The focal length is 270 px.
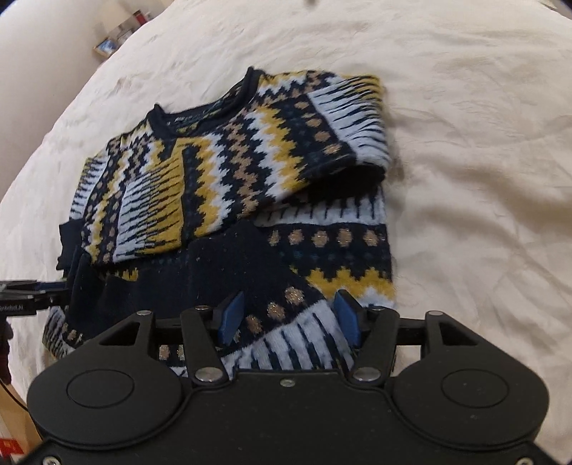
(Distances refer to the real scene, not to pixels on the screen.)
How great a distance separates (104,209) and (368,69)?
32.8cm

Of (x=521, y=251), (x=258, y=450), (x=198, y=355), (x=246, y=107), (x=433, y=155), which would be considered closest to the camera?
(x=258, y=450)

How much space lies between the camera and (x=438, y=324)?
78 millimetres

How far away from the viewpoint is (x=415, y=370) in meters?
0.055

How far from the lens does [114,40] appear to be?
98.2 cm

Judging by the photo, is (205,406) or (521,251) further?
(521,251)

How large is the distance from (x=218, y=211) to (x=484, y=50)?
35.0 cm

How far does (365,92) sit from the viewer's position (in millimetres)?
204

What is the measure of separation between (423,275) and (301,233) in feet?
0.266

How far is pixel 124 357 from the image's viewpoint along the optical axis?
0.056 meters

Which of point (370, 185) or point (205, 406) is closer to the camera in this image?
point (205, 406)

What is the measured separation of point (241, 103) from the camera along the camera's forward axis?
0.255 m

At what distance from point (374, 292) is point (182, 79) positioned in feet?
1.350

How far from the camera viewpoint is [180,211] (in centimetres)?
20.1

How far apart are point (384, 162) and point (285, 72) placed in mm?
180

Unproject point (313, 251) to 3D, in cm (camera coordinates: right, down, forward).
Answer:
(1.3, 0.9, 16.1)

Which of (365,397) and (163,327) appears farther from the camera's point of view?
(163,327)

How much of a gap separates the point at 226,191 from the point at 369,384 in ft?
0.549

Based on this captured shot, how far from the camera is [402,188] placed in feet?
0.578

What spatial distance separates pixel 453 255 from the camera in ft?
0.481

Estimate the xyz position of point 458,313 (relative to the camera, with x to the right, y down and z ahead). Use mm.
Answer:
(98, 45, 131)

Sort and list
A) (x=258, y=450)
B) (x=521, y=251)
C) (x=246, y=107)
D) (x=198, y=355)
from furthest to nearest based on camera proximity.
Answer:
(x=246, y=107), (x=521, y=251), (x=198, y=355), (x=258, y=450)

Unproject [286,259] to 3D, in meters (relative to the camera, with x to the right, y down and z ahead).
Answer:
(-0.003, 0.013, 0.163)
